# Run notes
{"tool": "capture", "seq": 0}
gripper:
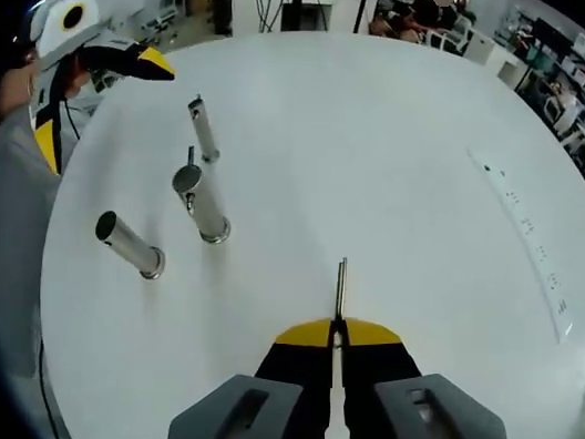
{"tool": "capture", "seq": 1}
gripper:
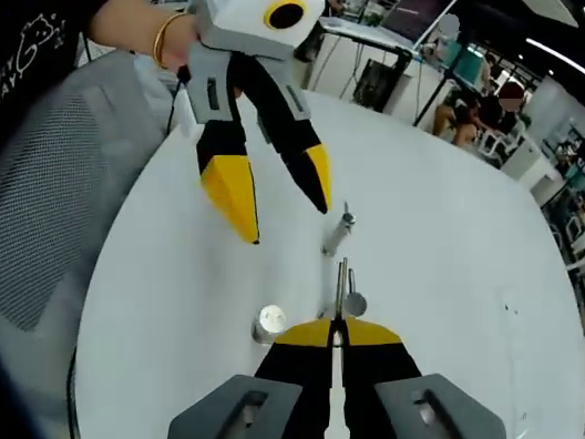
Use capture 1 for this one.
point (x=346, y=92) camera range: 169.7 centimeters
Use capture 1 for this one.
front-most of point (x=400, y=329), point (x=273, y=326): point (x=273, y=326)
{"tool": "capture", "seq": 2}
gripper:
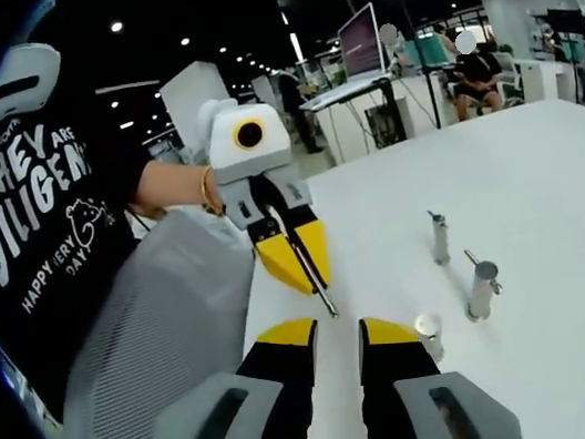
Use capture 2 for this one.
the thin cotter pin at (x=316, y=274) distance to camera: 14.3 centimeters
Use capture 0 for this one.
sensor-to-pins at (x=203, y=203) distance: 13.2 centimeters
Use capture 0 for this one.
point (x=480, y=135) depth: 26.2 centimeters
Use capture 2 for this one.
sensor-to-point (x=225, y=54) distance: 380.3 centimeters
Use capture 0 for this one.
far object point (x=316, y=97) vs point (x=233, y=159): point (x=316, y=97)
